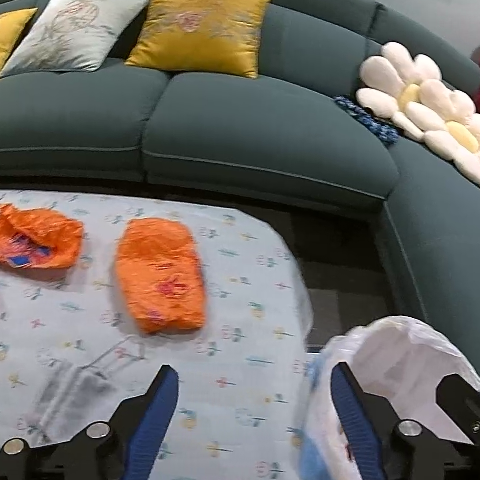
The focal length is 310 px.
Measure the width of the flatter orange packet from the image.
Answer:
3.4 in
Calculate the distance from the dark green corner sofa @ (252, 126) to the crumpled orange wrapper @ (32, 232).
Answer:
22.9 in
